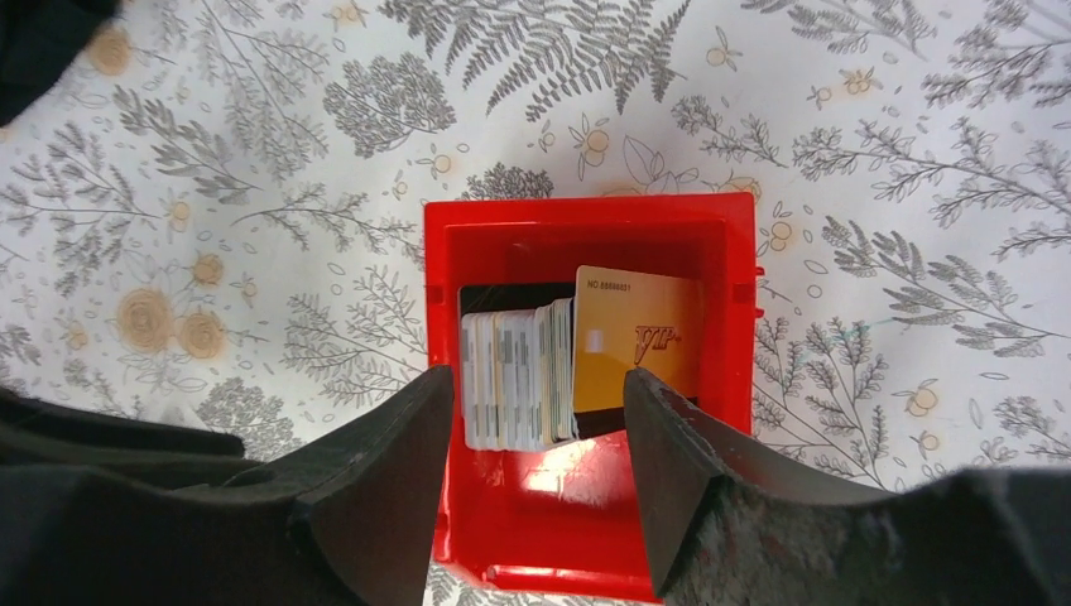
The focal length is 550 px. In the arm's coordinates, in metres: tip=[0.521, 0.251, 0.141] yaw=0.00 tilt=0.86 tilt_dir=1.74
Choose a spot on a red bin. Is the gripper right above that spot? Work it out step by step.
Red bin: at (537, 527)
Where the gripper would land: (568, 353)
Error right in the image ≈ -0.026 m
Error up in the image ≈ -0.095 m
Image right, in the arm's axes = (cos(yaw), sin(yaw)) = (cos(0.00), sin(0.00)) = (1.000, 0.000)
Image up, in the arm's axes = (-sin(yaw), cos(yaw)) = (0.000, 1.000)
Move = error right · image right + error up · image up = -0.026 · (1.000, 0.000) + (-0.095) · (0.000, 1.000) = (-0.026, -0.095) m
New position = tip + move = (0.521, 0.251) + (-0.026, -0.095) = (0.495, 0.156) m
Distance to move = √((-0.026)² + (-0.095)²) = 0.098 m
Lined up (within 0.02 m)? 0.098 ≥ 0.02, so no
